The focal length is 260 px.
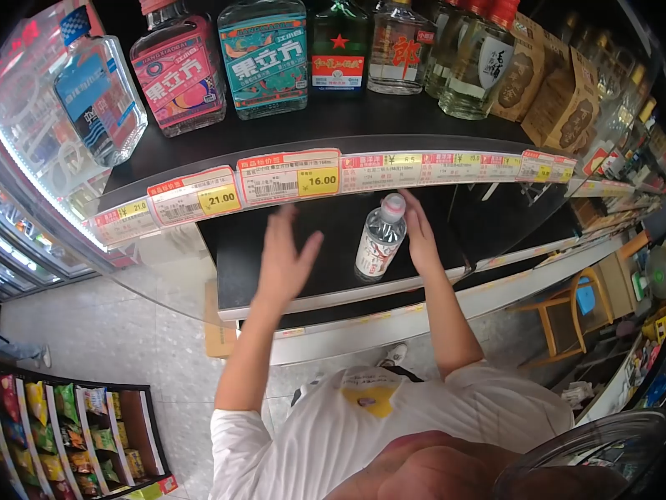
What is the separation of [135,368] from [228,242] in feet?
5.905

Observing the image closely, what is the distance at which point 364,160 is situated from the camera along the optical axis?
0.173 metres

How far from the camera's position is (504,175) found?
20.3cm

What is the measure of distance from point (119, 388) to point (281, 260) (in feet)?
6.630

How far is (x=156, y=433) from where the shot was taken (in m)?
1.162

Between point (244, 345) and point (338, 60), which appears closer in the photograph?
point (338, 60)

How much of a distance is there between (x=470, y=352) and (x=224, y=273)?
524mm

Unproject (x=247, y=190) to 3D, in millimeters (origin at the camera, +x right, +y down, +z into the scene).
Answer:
(-60, -41, 168)

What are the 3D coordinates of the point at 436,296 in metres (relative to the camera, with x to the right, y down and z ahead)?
(0.181, 0.080, 0.414)

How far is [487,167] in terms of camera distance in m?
0.192

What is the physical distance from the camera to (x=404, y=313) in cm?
80.4

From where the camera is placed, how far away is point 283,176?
0.168 meters

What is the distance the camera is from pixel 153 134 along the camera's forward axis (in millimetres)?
206

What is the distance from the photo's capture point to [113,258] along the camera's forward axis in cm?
161.9

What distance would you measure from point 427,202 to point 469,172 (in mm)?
413

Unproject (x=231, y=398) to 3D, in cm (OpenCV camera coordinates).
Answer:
(-17.4, 25.1, 35.6)

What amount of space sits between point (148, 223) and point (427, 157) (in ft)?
0.736

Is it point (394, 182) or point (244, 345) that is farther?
point (244, 345)

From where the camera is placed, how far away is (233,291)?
0.490m

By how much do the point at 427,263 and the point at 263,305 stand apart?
28.0cm
